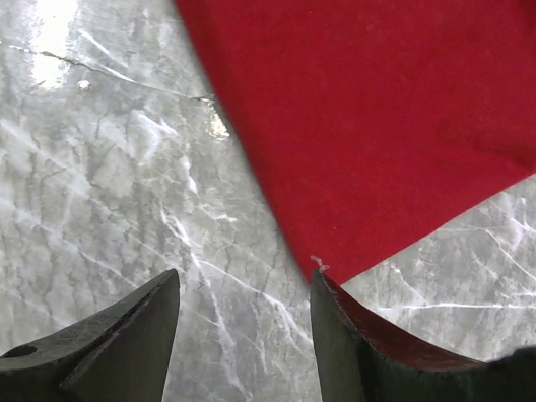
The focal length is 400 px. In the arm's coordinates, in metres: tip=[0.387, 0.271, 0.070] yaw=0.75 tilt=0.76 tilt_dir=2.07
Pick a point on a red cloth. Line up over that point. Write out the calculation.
Red cloth: at (385, 109)
Spot straight below the gripper: (222, 251)
Offset right in the picture ≈ 0.082 m
Offset up in the picture ≈ 0.072 m
Picture right, in the arm's axes = (cos(yaw), sin(yaw)) = (cos(0.75), sin(0.75)) = (0.732, 0.682)
Picture up, in the arm's axes = (-sin(yaw), cos(yaw)) = (-0.682, 0.732)
Move = offset right × picture right + offset up × picture up = 0.082 × (0.732, 0.682) + 0.072 × (-0.682, 0.732) = (0.011, 0.109) m
Goal = tip + move = (0.387, 0.271) + (0.011, 0.109) = (0.398, 0.380) m
Length of the move = √(0.011² + 0.109²) = 0.110 m
Lined up before the move (within 0.02 m)? 0.110 ≥ 0.02, so no
